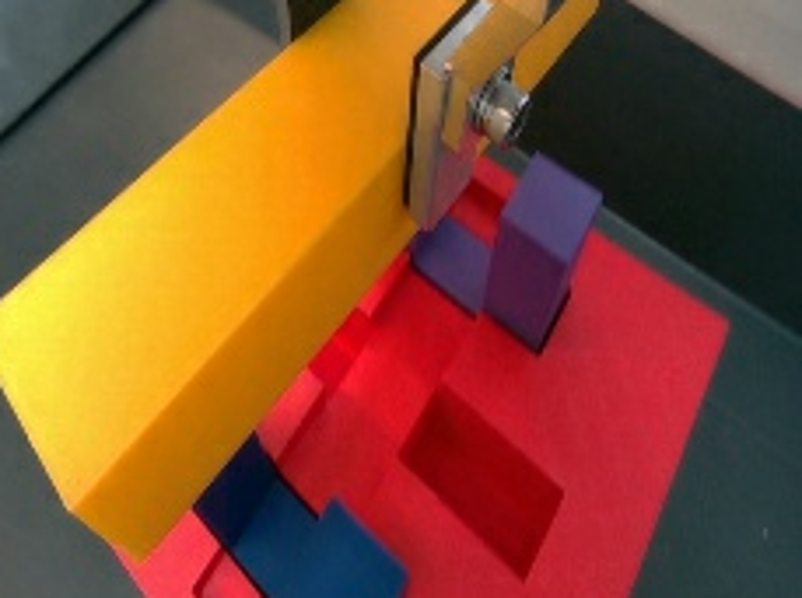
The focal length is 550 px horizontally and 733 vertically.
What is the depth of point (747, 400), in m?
0.29
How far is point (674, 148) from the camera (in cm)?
29.6
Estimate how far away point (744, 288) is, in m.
0.31
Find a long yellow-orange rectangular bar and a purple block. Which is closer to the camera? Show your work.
Long yellow-orange rectangular bar: pixel (148, 347), depth ≈ 9.7 cm
Purple block: pixel (541, 236), depth ≈ 21.4 cm
Comparison: 9.7 < 21.4
Closer: long yellow-orange rectangular bar
